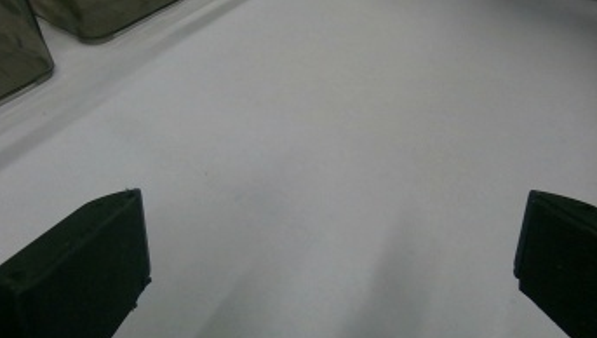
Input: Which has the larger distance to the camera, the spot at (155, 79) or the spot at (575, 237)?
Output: It would be the spot at (155, 79).
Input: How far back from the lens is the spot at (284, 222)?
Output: About 15.0 cm from the camera.
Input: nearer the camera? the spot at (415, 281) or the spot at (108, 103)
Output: It looks like the spot at (415, 281) is nearer.
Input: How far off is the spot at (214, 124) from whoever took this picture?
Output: About 18.0 cm.
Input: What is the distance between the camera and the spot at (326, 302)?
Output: The spot at (326, 302) sits about 13.1 cm away.
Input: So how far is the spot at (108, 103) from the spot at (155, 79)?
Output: Around 2.7 cm, point to point.
